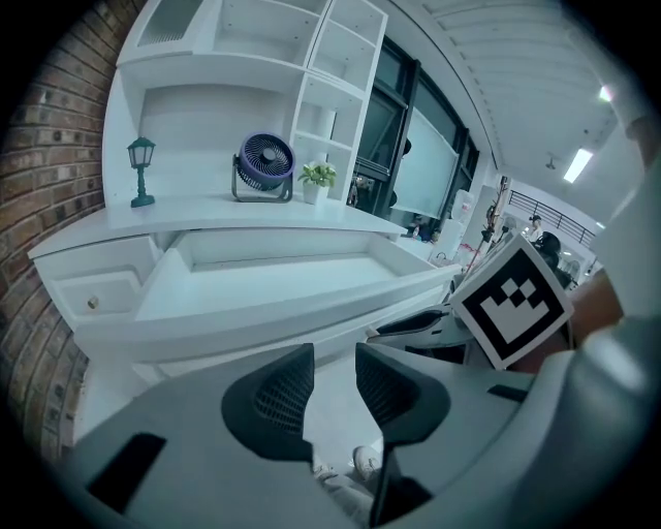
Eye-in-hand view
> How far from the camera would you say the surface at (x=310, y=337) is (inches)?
approx. 5.5 inches
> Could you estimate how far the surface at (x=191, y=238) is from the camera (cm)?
approx. 26.1 centimeters
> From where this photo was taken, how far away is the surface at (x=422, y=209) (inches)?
approx. 81.7 inches
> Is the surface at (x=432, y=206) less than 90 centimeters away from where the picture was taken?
no
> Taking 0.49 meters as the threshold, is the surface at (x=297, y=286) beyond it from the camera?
no
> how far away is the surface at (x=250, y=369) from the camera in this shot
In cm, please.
approx. 6.6 centimeters
